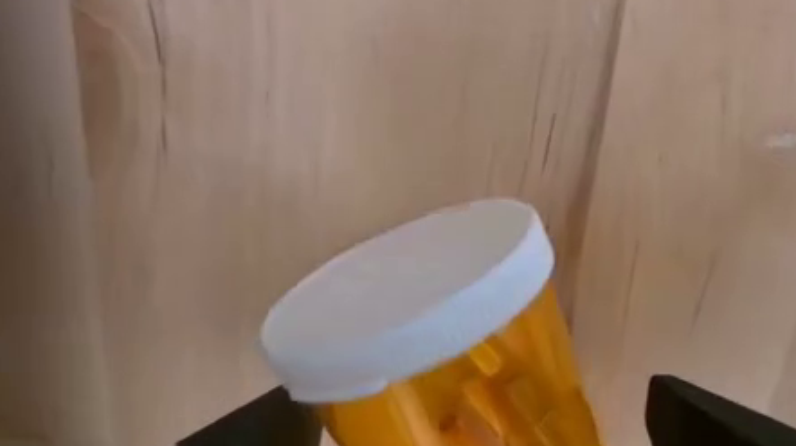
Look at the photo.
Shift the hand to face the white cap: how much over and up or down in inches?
Left by 0.5 inches, up by 1.1 inches
